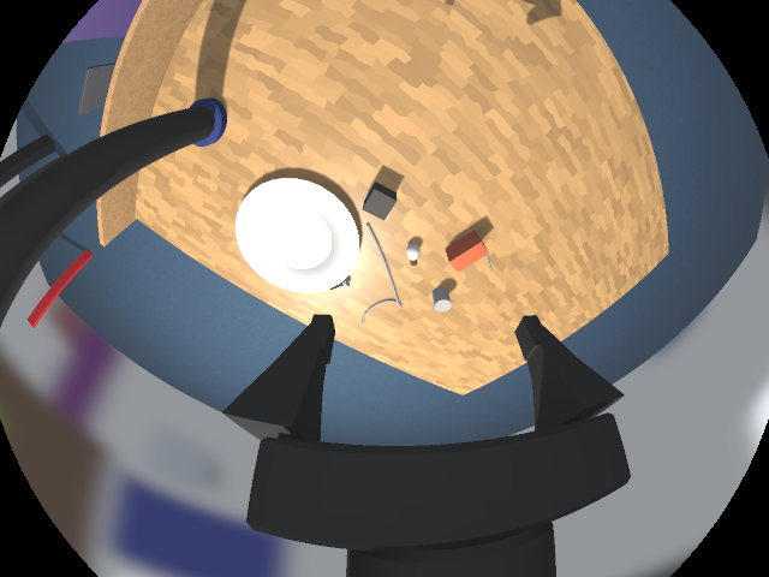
**how far is the cylinder at (441, 299) away from the gripper tips
Tell me briefly.**
Looks like 39.7 centimetres.

**Is the separation between the plate at (297, 235) and the tool tip below 55 centimetres? (yes/no)**
yes

**Which one's closer to my fingers, the bulb at (412, 253) or the block at (380, 201)? Answer in a sentence.**
The answer is the block.

**Left/right offset of the block at (466, 251) with respect to the end effector? Tell me briefly.**
11.6 centimetres to the right, roughly.

**For alignment with the surface at (495, 143), is a left correction of the hand required? (yes/no)**
no

**How far left or right should I steer the arm to line up with the surface at (442, 271)? Tell me briefly.**
9.0 centimetres to the right.

**What's the horizontal offset of the surface at (500, 93) from the tool tip in this view? Tell me briefly.**
Just about 14.9 centimetres to the right.

